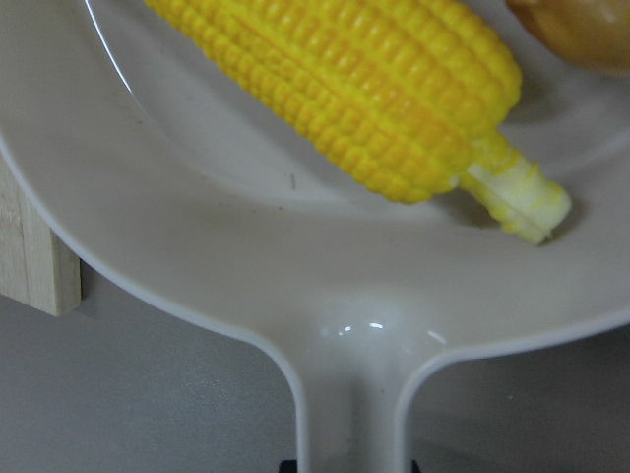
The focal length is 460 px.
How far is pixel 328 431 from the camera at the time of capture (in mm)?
132

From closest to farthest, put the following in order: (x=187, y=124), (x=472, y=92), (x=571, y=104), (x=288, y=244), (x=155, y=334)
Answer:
(x=472, y=92) < (x=571, y=104) < (x=288, y=244) < (x=187, y=124) < (x=155, y=334)

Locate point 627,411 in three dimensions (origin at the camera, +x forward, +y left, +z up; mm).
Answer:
(161, -110, -61)

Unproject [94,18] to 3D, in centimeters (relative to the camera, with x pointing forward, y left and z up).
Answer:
(17.9, 8.7, 8.7)

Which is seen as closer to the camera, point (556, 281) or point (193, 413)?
point (556, 281)

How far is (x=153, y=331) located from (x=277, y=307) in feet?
0.423

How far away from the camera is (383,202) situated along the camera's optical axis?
0.540 ft

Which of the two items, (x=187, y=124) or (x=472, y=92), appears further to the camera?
(x=187, y=124)

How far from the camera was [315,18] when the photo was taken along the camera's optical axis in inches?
4.23

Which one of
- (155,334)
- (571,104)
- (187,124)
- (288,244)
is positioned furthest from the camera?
(155,334)

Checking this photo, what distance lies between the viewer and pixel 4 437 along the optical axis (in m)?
0.331

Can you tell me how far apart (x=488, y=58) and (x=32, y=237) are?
0.730 ft

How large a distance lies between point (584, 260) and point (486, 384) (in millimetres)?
81

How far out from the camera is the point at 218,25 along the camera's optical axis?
121 mm

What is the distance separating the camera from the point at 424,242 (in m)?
0.150

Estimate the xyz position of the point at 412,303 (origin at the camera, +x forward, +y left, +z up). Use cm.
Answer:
(13.4, -2.8, -1.9)

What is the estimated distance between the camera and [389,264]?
0.148m

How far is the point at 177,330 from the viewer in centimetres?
23.2

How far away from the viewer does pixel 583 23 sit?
3.97 inches

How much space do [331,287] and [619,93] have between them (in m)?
0.100

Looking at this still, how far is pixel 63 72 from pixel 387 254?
13.2cm

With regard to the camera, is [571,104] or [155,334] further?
[155,334]

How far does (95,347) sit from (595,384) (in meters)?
0.245
